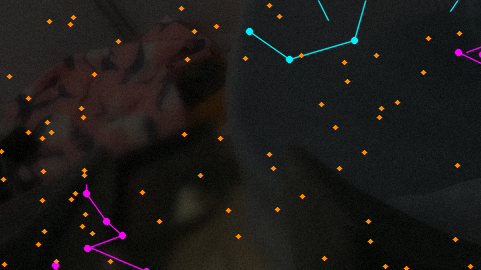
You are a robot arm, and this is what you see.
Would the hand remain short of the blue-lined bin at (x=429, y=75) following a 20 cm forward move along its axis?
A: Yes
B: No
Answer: B
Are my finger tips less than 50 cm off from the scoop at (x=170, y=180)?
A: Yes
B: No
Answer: A
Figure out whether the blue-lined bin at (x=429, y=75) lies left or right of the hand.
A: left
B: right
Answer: B
